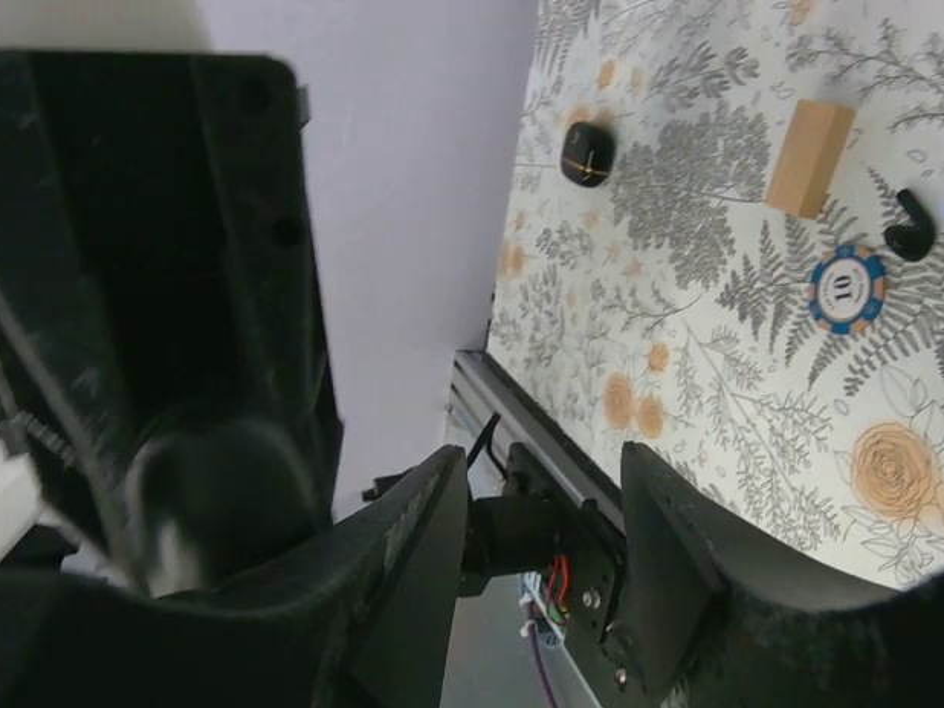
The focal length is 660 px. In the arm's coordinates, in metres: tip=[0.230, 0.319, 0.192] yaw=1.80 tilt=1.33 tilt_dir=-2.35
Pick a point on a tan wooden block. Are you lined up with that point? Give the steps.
Tan wooden block: at (822, 123)
Spot straight below the gripper: (543, 455)
Gap right in the image: about -0.069 m (as if seen from straight overhead; perspective puts the point's pixel right of the landing spot)
Gap up in the image: about 0.141 m
Image right, in the arm's axes = (cos(yaw), sin(yaw)) = (cos(1.80), sin(1.80)) = (-0.227, 0.974)
Image up, in the arm's axes = (-sin(yaw), cos(yaw)) = (-0.974, -0.227)
Move = gap right * image right + gap up * image up = -0.069 * (-0.227, 0.974) + 0.141 * (-0.974, -0.227) = (-0.122, -0.099) m
Goal = tip + move = (0.230, 0.319) + (-0.122, -0.099) = (0.108, 0.220) m
Length of the move = sqrt((-0.122)^2 + (-0.099)^2) = 0.157 m
Lined up (within 0.02 m)? 0.157 >= 0.02, so no
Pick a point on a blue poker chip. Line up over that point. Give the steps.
Blue poker chip: at (848, 279)
Spot straight below the gripper: (543, 455)
Gap right in the image: about -0.068 m (as if seen from straight overhead; perspective puts the point's pixel right of the landing spot)
Gap up in the image: about 0.071 m
Image right, in the arm's axes = (cos(yaw), sin(yaw)) = (cos(1.80), sin(1.80)) = (-0.227, 0.974)
Image up, in the arm's axes = (-sin(yaw), cos(yaw)) = (-0.974, -0.227)
Move = gap right * image right + gap up * image up = -0.068 * (-0.227, 0.974) + 0.071 * (-0.974, -0.227) = (-0.054, -0.082) m
Goal = tip + move = (0.230, 0.319) + (-0.054, -0.082) = (0.176, 0.237) m
Length of the move = sqrt((-0.054)^2 + (-0.082)^2) = 0.098 m
Lined up before the move (within 0.02 m)? 0.098 >= 0.02, so no
